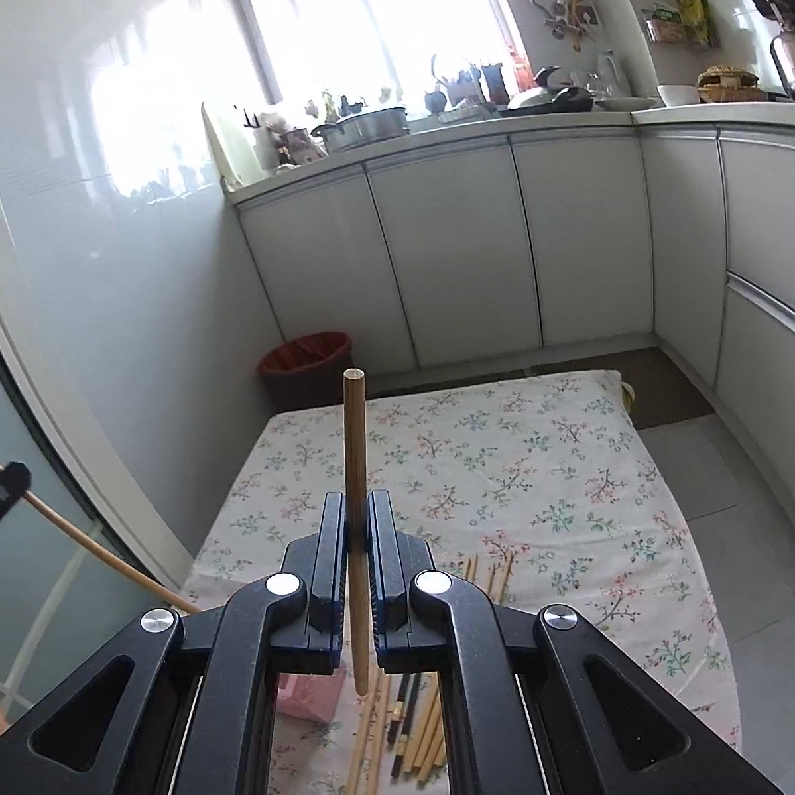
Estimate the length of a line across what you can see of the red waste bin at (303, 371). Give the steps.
True size ≈ 23.9 cm
Opposite edges: (262, 379), (352, 364)
Apparent size = √((352 - 262)² + (379 - 364)²) = 91 px
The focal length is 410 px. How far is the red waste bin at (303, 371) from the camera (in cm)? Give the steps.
Distance = focal length × true size / apparent size = 410 × 23.9 / 91 = 107.7 cm
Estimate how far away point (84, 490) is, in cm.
39.6
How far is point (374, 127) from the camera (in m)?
0.95
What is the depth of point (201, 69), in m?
0.90
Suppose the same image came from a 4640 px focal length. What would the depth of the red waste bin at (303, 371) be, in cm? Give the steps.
Distance = focal length × true size / apparent size = 4640 × 23.9 / 91 = 1218.6 cm
